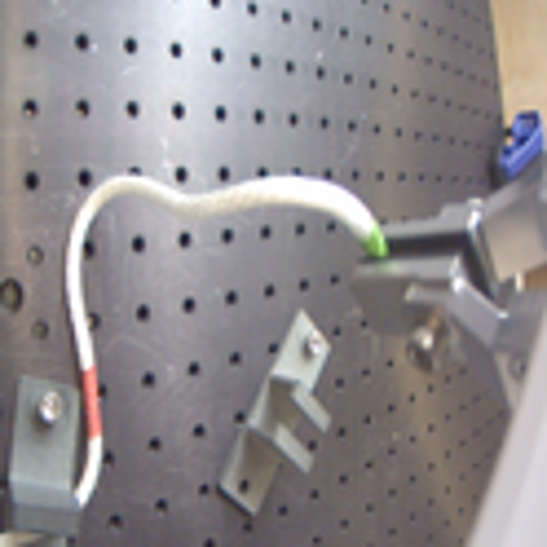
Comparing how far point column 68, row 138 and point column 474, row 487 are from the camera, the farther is point column 474, row 487.
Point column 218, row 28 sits 238 mm from the camera.
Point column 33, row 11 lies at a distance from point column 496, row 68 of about 429 mm.
